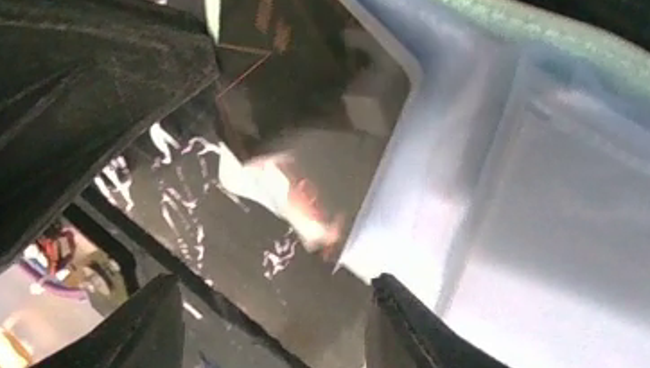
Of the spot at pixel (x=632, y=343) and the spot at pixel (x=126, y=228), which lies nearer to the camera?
the spot at pixel (x=632, y=343)
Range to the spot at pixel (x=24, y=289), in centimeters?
54.7 centimeters
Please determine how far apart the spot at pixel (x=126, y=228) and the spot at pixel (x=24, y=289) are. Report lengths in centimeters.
23.3 centimeters
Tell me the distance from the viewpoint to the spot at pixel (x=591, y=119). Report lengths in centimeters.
13.0 centimeters
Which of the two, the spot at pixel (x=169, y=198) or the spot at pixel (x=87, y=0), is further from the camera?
the spot at pixel (x=169, y=198)
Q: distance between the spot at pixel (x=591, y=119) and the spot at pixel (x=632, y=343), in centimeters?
4.8 centimeters
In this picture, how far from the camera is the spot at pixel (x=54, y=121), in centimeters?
16.2 centimeters
